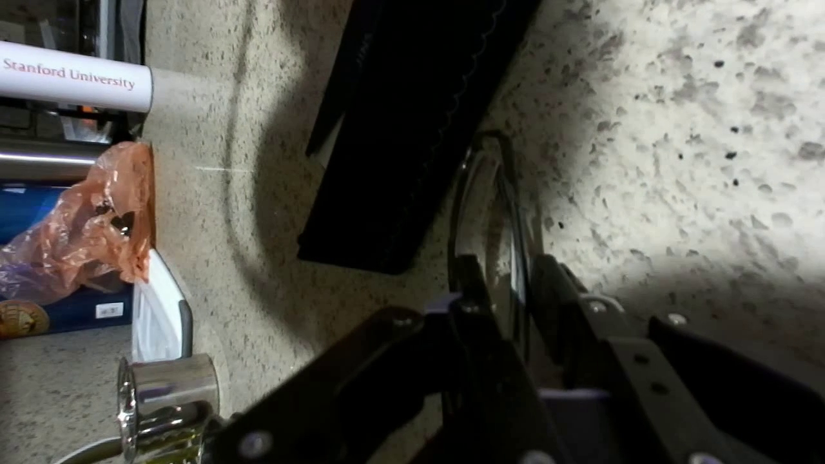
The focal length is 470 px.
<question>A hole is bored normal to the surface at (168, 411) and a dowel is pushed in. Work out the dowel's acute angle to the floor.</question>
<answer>approx. 11°</answer>
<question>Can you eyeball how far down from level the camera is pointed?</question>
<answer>approx. 39°</answer>
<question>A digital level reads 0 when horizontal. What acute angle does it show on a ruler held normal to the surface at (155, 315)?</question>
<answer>approx. 83°</answer>
